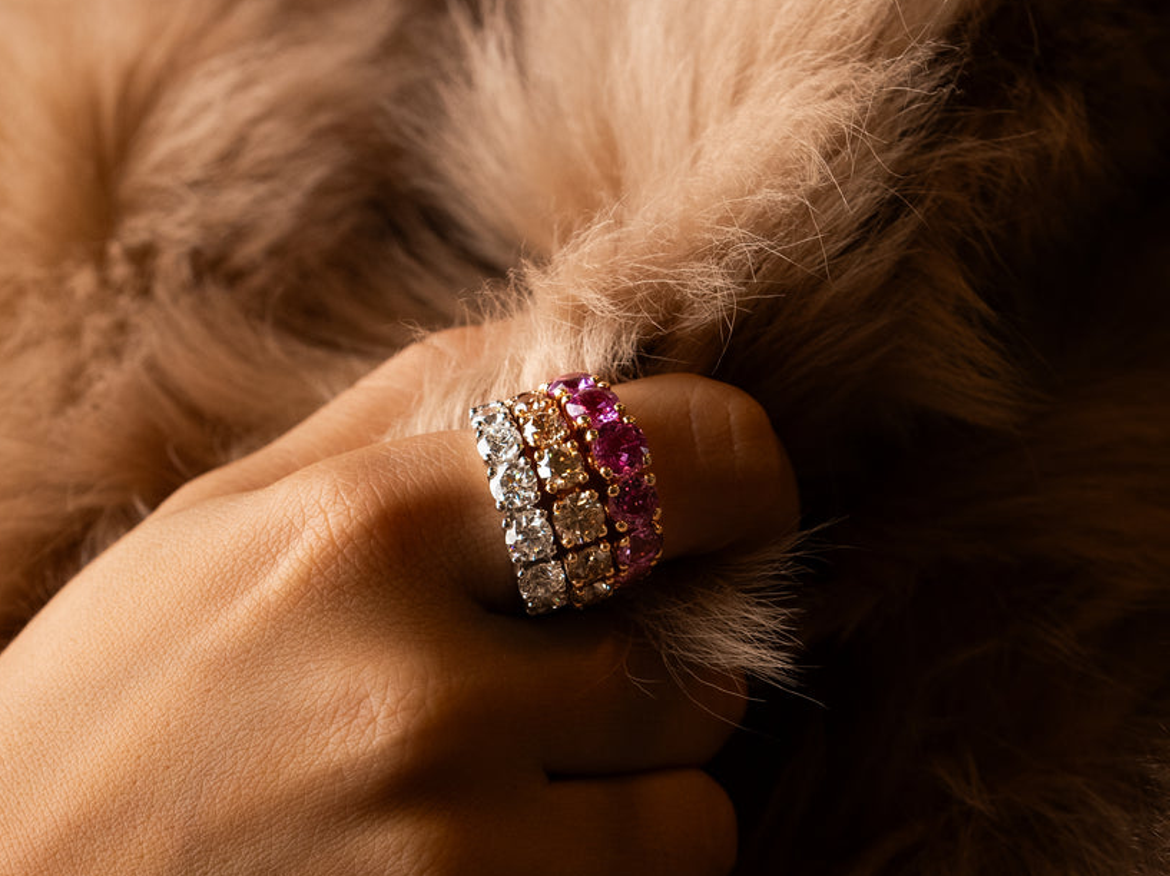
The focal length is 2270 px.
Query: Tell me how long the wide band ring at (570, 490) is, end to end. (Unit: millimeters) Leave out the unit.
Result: 21
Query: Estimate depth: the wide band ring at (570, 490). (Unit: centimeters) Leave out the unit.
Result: 21.4
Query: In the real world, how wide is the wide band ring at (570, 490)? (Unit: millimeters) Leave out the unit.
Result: 15
